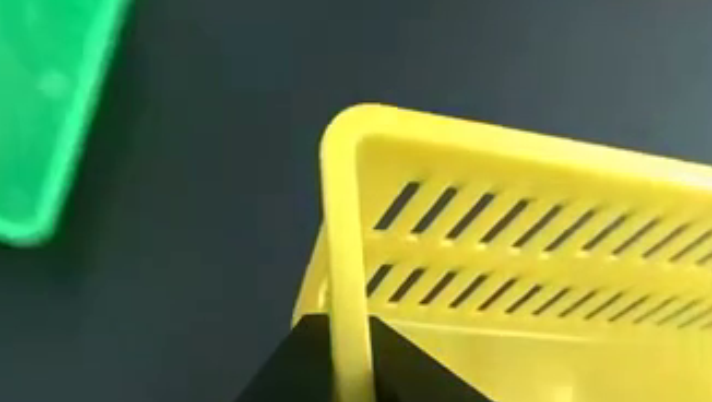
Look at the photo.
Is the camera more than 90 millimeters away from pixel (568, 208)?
yes
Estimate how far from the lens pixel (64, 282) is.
25.2 centimeters
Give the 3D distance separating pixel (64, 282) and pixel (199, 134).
8.0 centimeters
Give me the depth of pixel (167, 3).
30.5 centimeters
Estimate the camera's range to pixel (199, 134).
28.9 centimeters
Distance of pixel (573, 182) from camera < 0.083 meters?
no
